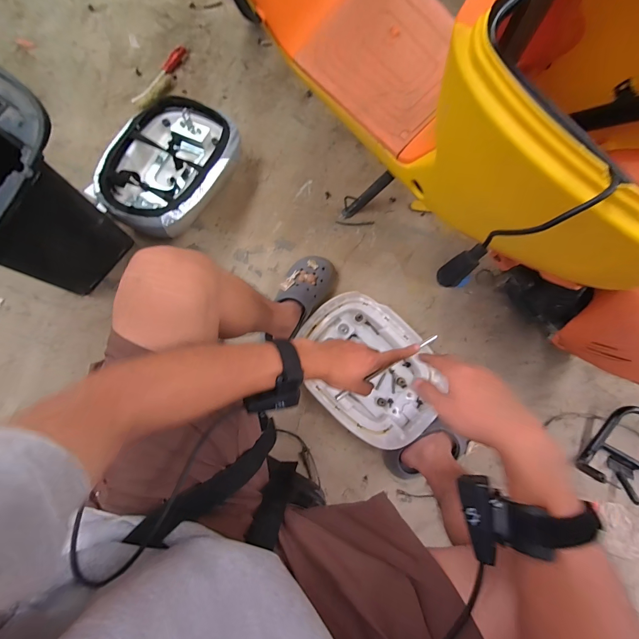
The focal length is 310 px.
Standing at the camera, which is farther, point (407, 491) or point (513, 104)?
point (407, 491)

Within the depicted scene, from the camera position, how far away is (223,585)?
0.28 meters

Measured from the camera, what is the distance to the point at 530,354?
0.75 metres

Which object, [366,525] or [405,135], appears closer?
[366,525]

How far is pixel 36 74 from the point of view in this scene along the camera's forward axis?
845 mm

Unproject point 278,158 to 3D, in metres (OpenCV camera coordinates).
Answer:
(-0.113, -0.450, 0.853)

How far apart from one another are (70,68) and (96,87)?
9.4cm

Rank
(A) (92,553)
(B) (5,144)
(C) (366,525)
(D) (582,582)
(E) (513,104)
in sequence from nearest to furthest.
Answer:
(D) (582,582), (E) (513,104), (A) (92,553), (C) (366,525), (B) (5,144)

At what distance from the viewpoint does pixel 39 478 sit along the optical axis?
18.7 centimetres

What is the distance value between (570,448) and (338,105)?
937 millimetres

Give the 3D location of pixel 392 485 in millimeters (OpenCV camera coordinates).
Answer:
(168, 382, 704)

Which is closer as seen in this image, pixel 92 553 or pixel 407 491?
pixel 92 553

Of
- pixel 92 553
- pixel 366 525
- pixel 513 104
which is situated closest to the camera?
pixel 513 104

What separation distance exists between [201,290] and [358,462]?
0.56m

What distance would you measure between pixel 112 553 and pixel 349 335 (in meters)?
0.55

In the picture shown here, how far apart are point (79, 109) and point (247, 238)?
0.61 m

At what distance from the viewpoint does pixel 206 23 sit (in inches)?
36.39

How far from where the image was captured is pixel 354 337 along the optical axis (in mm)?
763

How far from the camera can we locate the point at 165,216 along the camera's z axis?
679mm

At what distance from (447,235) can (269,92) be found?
65.9 centimetres

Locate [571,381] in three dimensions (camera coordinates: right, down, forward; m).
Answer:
(0.619, 0.151, 0.750)

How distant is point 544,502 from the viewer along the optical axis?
242 millimetres

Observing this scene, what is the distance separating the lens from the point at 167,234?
2.330 feet
